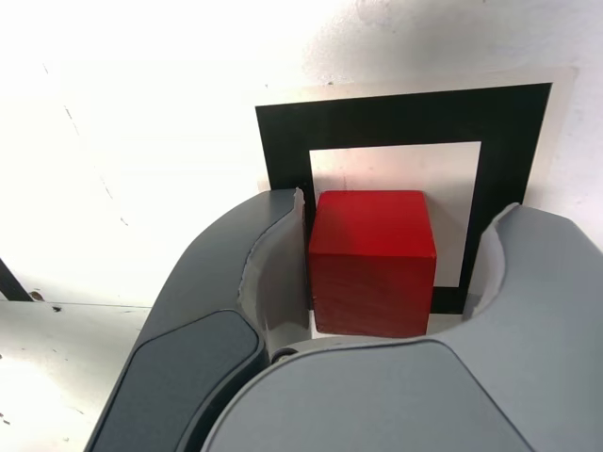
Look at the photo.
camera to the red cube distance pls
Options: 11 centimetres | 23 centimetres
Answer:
11 centimetres
